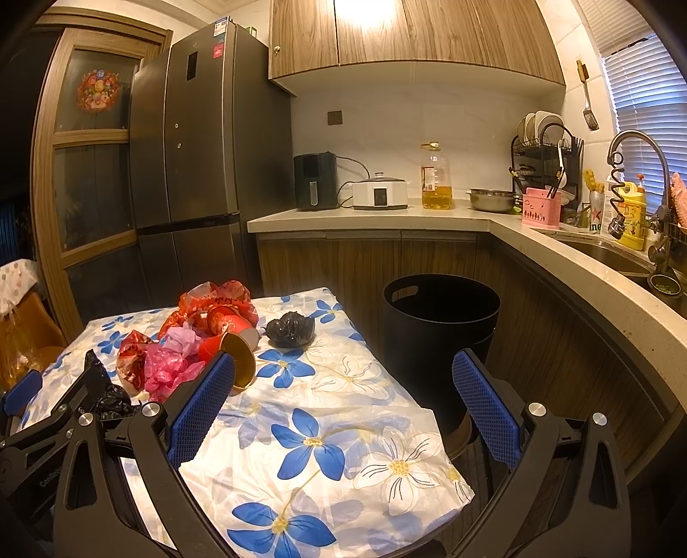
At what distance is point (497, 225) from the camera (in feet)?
2.48

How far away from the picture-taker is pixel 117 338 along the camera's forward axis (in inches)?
17.53

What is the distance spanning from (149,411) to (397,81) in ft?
5.30

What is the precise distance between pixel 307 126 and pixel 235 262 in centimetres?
96.4

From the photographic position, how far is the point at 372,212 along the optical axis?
1.09 meters

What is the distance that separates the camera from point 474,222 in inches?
34.00

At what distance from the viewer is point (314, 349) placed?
17.85 inches

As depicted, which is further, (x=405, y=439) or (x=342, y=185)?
(x=342, y=185)

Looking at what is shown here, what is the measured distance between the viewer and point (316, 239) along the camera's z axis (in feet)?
3.43

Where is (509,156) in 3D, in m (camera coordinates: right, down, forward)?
(0.968, -0.719, 1.191)

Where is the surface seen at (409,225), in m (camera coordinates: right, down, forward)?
(0.246, -0.202, 0.933)

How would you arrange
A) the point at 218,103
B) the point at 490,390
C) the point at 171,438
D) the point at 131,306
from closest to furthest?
the point at 171,438 < the point at 490,390 < the point at 218,103 < the point at 131,306

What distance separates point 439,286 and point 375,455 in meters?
0.41

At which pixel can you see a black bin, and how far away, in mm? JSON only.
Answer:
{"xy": [440, 335], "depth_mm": 369}

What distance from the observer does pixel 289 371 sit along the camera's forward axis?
388 mm

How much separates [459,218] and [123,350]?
1.02 m

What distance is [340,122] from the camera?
135.4 centimetres

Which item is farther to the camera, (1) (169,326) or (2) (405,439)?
(1) (169,326)
